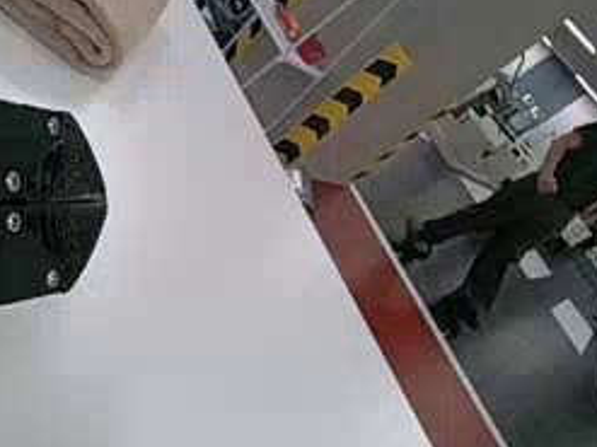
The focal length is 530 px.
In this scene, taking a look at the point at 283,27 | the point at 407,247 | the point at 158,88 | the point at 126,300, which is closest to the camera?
the point at 126,300

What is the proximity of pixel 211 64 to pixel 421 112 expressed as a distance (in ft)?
7.576

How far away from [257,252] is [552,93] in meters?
12.588

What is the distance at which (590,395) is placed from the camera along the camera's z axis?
5.123 metres

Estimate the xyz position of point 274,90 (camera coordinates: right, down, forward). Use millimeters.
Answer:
(-117, -636, 2478)

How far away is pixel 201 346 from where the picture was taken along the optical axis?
0.315 meters

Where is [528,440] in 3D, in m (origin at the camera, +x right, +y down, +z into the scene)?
(1.356, 1.286, 3.200)

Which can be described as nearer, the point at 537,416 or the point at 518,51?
the point at 518,51

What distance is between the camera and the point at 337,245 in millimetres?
2726

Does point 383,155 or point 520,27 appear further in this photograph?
point 383,155

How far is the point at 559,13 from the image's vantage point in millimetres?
2444

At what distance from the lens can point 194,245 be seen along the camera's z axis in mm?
361

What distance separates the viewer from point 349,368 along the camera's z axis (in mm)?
421

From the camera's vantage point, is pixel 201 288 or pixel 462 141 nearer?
pixel 201 288

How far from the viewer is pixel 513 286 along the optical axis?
5381 mm

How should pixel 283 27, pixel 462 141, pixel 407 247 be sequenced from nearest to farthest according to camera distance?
pixel 283 27 < pixel 407 247 < pixel 462 141

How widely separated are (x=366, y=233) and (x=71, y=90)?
111.48 inches

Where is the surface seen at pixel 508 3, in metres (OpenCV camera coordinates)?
(0.876, -0.919, 2.167)

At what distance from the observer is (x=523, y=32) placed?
2453 millimetres

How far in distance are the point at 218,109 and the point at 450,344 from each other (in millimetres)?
2942

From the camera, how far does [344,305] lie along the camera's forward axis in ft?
1.544

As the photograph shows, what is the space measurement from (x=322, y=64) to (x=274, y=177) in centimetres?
190.7

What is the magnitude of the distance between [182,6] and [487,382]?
3.167 metres
